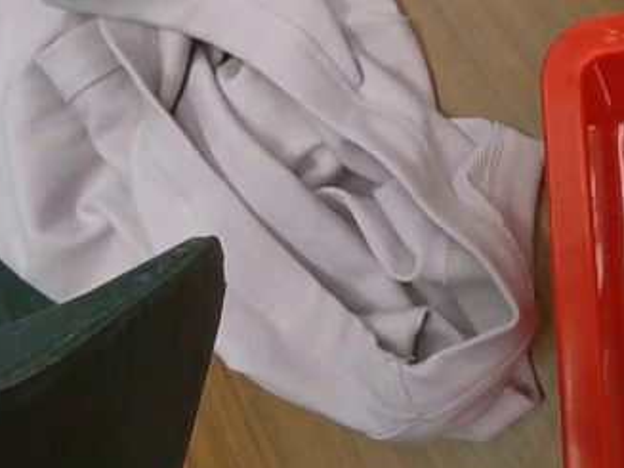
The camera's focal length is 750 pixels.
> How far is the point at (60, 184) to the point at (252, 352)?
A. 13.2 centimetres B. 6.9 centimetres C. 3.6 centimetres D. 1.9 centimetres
A
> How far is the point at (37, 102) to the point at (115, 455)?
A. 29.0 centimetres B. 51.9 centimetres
A
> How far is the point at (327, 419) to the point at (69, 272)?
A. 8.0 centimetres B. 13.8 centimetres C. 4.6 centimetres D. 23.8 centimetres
B
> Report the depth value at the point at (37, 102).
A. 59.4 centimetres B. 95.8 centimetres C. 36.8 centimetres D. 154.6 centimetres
C
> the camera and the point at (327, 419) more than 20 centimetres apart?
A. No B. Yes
B
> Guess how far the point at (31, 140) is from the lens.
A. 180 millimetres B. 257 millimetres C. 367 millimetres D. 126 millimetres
C
